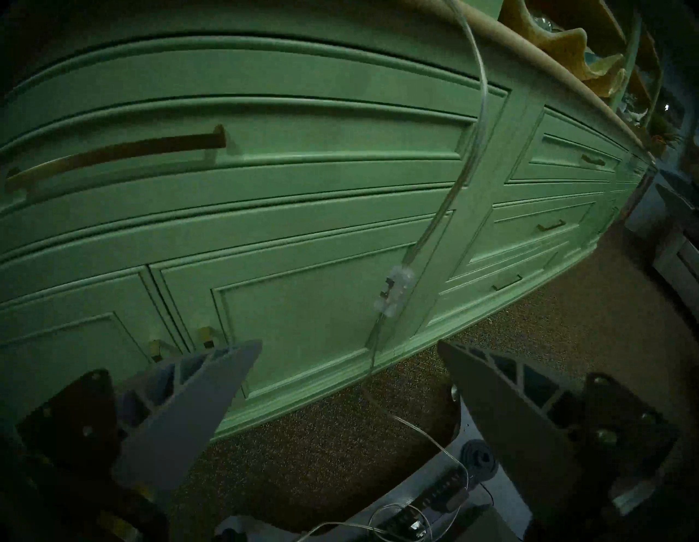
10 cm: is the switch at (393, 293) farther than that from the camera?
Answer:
yes
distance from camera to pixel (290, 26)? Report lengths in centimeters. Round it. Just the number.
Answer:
15
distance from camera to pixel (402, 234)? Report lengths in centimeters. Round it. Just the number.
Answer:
38
